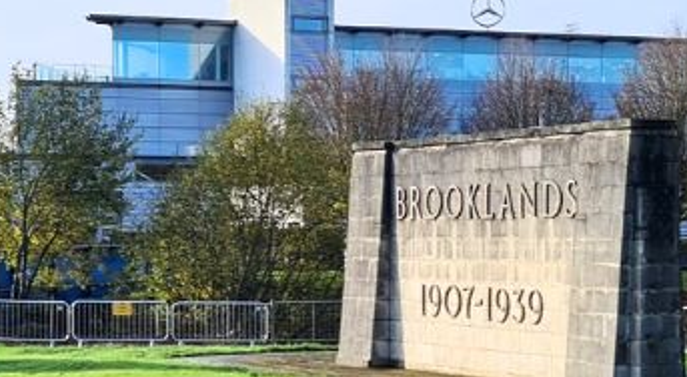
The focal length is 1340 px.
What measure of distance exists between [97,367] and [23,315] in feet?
26.0

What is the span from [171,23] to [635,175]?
57.4 metres

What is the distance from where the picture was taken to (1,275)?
4570cm

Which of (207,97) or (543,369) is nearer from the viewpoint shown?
(543,369)

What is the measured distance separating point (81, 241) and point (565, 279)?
22.6m

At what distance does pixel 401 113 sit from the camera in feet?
162

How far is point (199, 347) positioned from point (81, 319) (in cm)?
388

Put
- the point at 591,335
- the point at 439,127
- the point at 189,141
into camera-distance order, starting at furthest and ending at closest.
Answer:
the point at 189,141 → the point at 439,127 → the point at 591,335

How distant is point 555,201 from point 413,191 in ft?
12.9

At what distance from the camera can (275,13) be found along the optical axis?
71287 mm

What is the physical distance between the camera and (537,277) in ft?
68.1

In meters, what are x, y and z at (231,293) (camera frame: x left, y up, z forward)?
(2.97, -2.78, 35.17)

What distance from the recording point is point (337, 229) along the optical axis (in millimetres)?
36027

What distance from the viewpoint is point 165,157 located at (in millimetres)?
72687

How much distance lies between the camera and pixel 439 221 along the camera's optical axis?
23.1 meters

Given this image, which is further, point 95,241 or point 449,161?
point 95,241

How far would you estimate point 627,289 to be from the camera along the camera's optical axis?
19.1 m

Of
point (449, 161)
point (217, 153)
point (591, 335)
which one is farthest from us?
point (217, 153)

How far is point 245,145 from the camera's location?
35723 millimetres

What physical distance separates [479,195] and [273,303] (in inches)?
398

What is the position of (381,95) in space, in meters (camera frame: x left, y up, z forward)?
(-1.40, 3.47, 50.13)

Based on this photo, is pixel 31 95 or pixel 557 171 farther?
pixel 31 95

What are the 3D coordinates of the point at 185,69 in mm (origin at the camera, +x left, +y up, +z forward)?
(8892, 6694, 74809)
